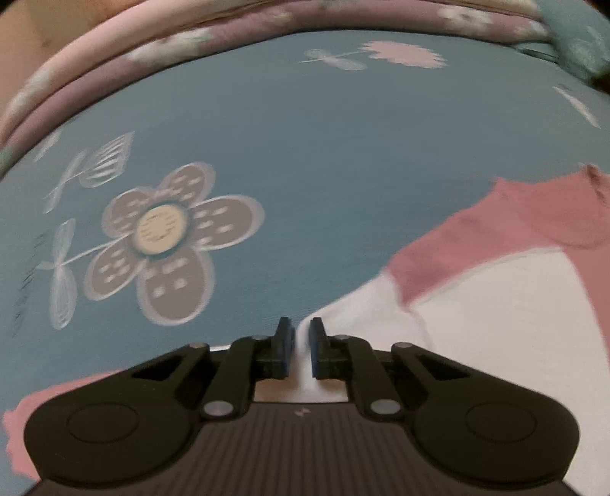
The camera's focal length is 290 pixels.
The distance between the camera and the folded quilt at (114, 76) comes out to 447 millimeters.
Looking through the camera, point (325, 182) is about 227 millimeters away.
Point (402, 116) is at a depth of 269 millimeters.
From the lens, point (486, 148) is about 237 millimeters away.
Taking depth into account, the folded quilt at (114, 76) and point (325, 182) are 611 millimeters apart.
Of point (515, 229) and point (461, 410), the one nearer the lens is point (461, 410).
